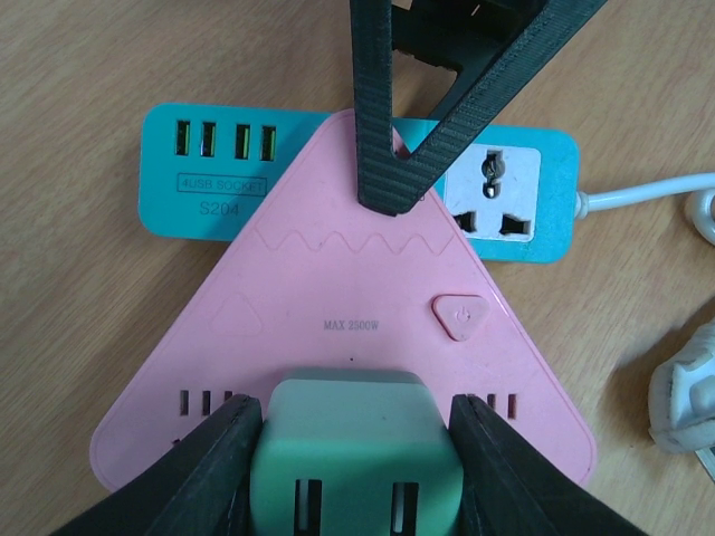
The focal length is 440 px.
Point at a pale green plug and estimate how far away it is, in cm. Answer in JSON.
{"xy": [352, 447], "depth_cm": 7.8}
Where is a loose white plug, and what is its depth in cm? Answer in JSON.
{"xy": [687, 396], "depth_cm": 15.7}
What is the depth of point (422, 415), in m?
0.081
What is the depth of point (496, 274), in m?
0.192
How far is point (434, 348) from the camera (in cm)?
12.5
